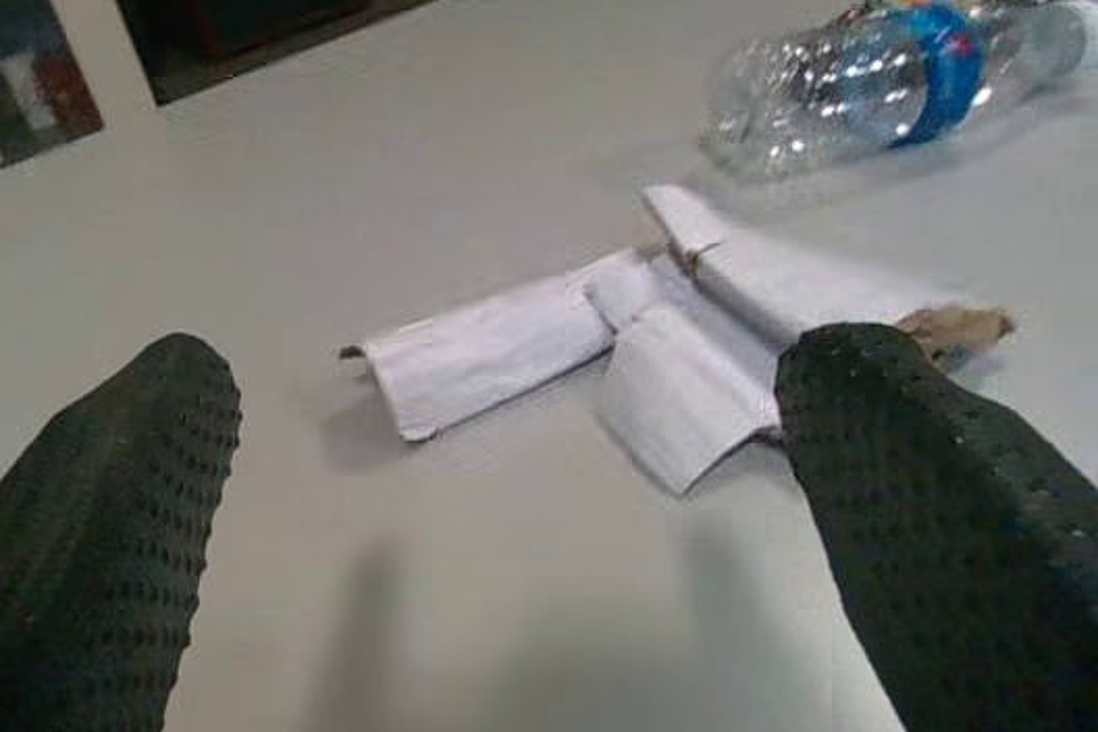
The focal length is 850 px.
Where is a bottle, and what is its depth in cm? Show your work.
Position in the image: (874, 82)
Edge pixels: (884, 12), (917, 143)
Span in pixels = sqrt((917 - 884)**2 + (143 - 12)**2) = 135 px
Real span ~ 4.9 cm
Depth = focal length * real span / span in pixels = 850 * 4.9 / 135 = 30.9 cm
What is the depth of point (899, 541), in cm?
7.7
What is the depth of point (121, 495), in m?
0.070
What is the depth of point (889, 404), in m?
0.080
